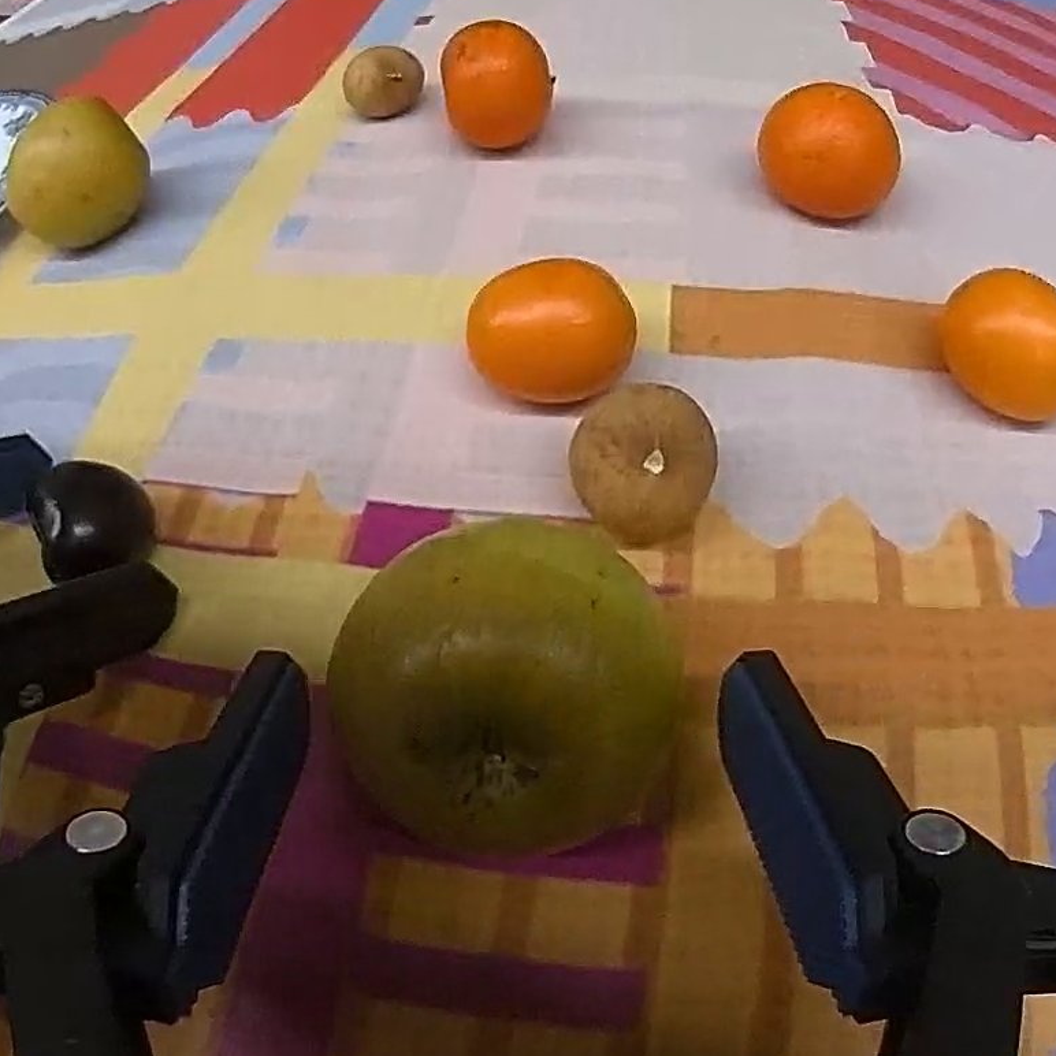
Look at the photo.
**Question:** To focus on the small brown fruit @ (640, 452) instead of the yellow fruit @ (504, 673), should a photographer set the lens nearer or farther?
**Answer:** farther

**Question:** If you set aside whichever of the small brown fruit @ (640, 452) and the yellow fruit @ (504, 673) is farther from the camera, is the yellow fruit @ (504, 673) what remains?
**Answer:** yes

